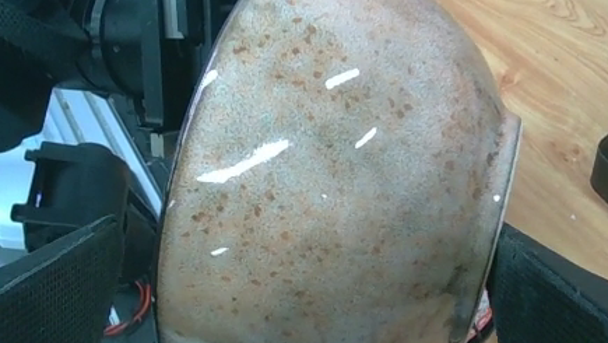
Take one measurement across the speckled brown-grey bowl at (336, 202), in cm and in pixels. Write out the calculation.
True size ≈ 7.1 cm
Opposite edges: (179, 150), (494, 237)
Size in the image = sqrt((494 - 179)^2 + (237 - 150)^2) = 327 px
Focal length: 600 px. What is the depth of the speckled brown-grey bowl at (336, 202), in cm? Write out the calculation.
Distance from the camera = focal length * true size / size in the image = 600 * 7.1 / 327 = 13.0 cm
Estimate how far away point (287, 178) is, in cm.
11.9
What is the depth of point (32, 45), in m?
0.247
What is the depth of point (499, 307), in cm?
13.8
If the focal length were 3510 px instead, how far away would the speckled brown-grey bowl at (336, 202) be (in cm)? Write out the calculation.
Distance from the camera = focal length * true size / size in the image = 3510 * 7.1 / 327 = 76.2 cm
